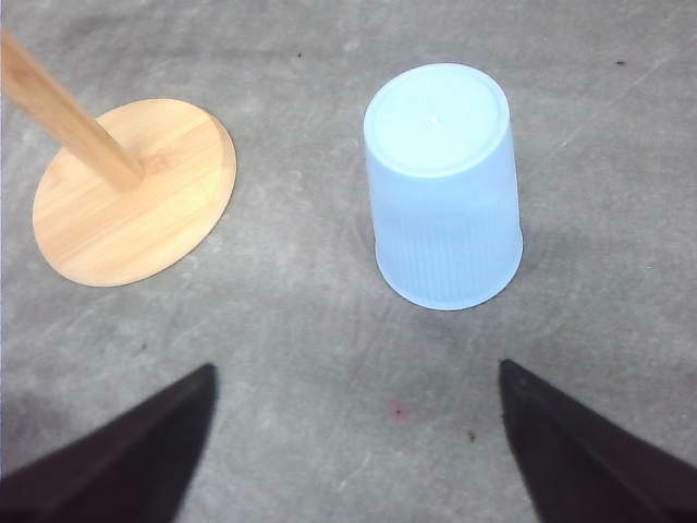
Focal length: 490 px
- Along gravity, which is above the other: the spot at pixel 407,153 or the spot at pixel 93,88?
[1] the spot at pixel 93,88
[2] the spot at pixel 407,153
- [2]
